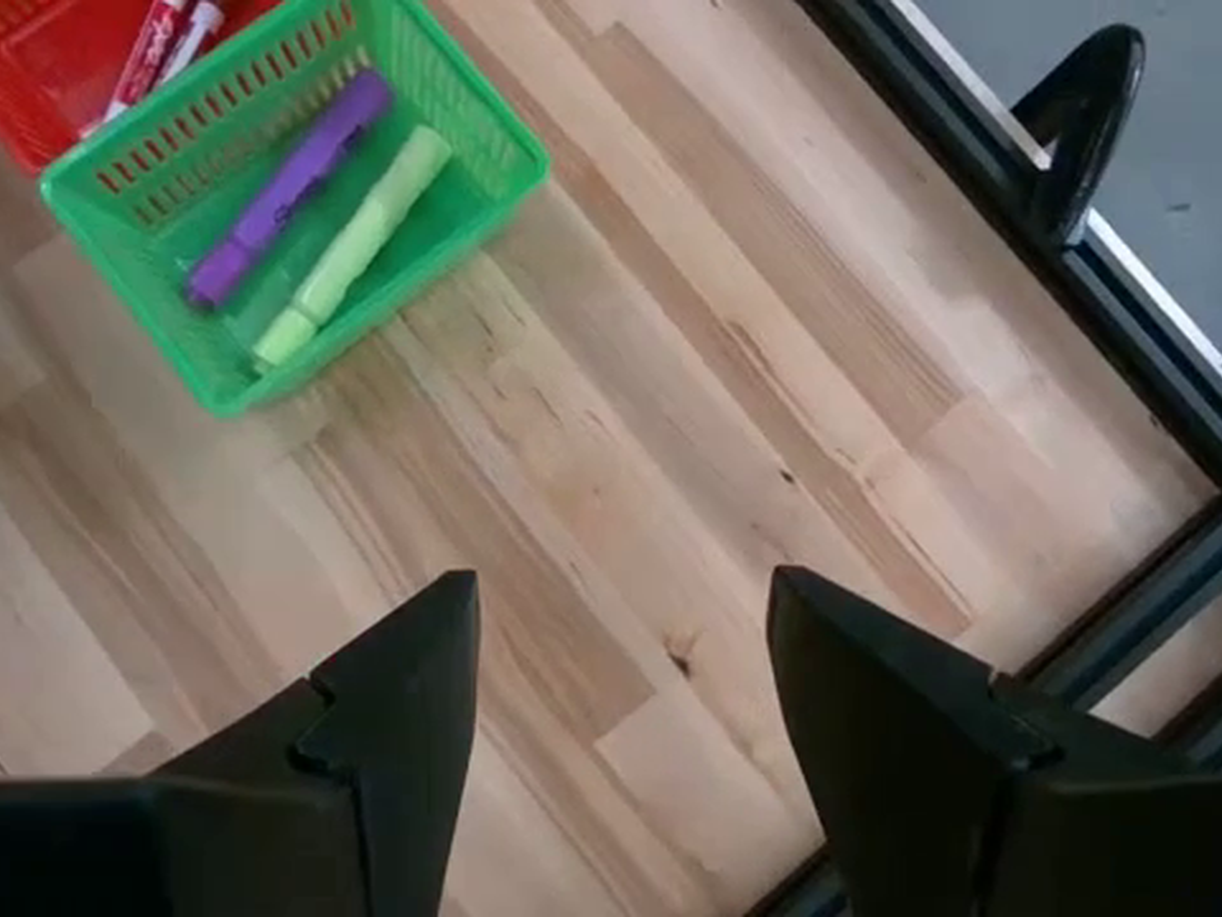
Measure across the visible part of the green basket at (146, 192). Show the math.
Actual size ≈ 15.1 cm
Edges: (131, 310), (461, 54)
Size in pixels = √((461 - 131)² + (310 - 54)²) = 418 px
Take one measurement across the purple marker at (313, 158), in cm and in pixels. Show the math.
Actual size ≈ 12.0 cm
Edges: (192, 302), (381, 79)
Size in pixels = √((381 - 192)² + (302 - 79)²) = 292 px
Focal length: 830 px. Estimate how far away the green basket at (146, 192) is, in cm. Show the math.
Distance from the camera = focal length · actual size / size in pixels = 830 · 15.1 / 418 = 30.0 cm
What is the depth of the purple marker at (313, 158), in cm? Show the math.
Distance from the camera = focal length · actual size / size in pixels = 830 · 12.0 / 292 = 34.1 cm
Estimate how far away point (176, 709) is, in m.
0.32
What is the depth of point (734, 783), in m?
0.33
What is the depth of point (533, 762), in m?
0.33
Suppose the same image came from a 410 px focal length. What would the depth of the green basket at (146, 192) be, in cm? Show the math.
Distance from the camera = focal length · actual size / size in pixels = 410 · 15.1 / 418 = 14.8 cm
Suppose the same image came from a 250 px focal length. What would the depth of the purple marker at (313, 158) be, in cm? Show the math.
Distance from the camera = focal length · actual size / size in pixels = 250 · 12.0 / 292 = 10.3 cm
